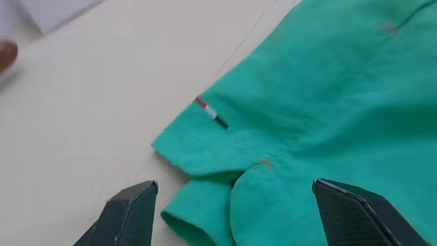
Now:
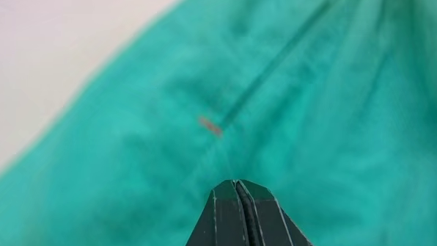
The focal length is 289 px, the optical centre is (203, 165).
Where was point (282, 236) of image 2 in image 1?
on the gripper
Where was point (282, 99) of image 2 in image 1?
out of view
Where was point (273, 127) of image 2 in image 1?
out of view
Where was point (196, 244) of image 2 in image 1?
on the gripper
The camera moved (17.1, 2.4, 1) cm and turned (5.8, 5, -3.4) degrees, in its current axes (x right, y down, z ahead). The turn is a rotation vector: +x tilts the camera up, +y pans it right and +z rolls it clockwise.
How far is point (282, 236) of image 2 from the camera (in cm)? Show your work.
Match in image 1: it moves with the camera, so can't triangulate
Estimated depth ≈ 6.6 cm
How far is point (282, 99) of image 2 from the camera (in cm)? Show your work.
Match in image 1: out of view, so can't triangulate
Estimated depth ≈ 11.0 cm
